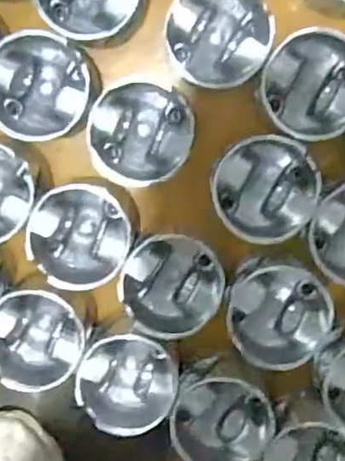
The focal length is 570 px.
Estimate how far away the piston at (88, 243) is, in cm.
51.0
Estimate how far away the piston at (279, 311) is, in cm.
51.8
